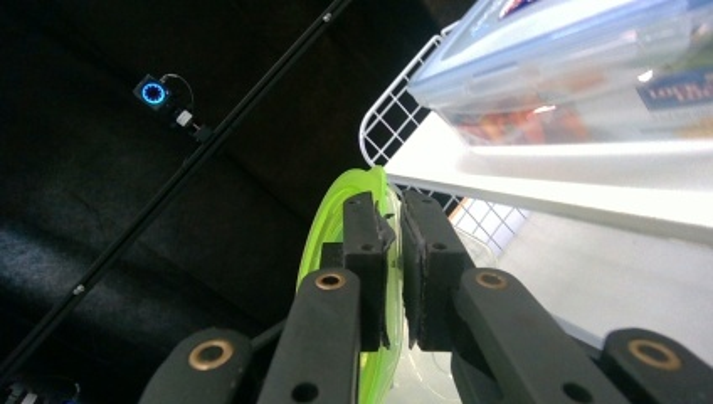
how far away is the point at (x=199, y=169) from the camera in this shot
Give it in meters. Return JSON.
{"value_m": 1.097}
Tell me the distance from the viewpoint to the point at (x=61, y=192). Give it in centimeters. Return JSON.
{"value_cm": 102.2}
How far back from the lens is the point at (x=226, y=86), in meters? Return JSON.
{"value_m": 1.154}
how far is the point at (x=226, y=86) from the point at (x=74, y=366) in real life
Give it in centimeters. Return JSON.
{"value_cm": 96.2}
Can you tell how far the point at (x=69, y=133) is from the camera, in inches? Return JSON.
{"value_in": 40.3}
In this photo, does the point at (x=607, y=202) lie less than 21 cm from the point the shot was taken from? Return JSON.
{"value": true}
